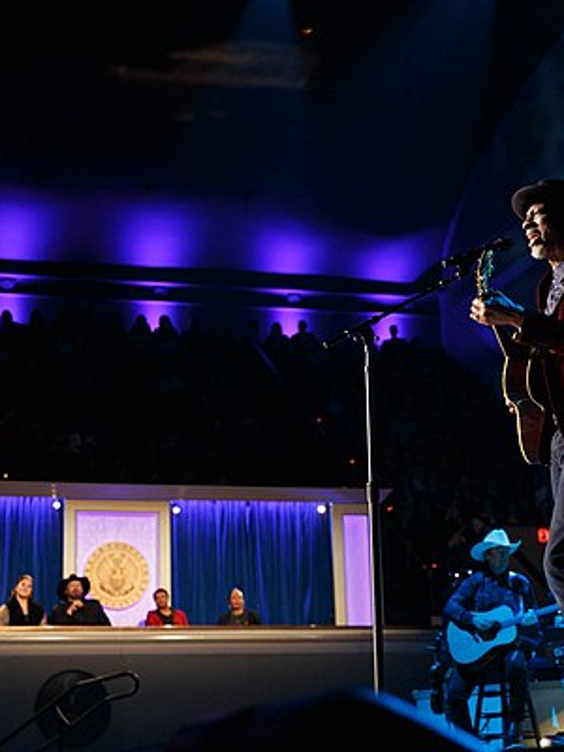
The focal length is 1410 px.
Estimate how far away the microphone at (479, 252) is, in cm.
429.3
